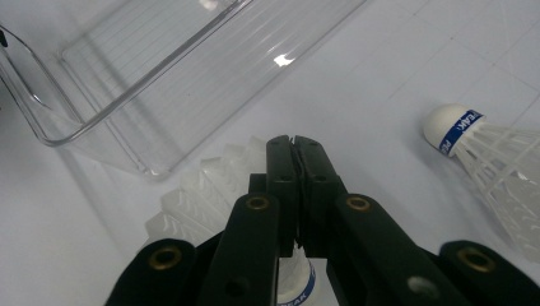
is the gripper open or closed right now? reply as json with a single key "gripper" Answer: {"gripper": "closed"}
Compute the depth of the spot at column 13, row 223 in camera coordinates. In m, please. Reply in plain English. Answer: Around 0.185 m.
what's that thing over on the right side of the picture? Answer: it's a white shuttlecock with a blue band around its base.
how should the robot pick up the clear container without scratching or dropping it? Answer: grip it gently by the rim and keep it level while lifting.
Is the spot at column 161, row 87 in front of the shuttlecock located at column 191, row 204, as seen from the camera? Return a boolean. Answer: false
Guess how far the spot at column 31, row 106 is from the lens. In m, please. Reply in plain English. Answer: Its depth is about 0.213 m.
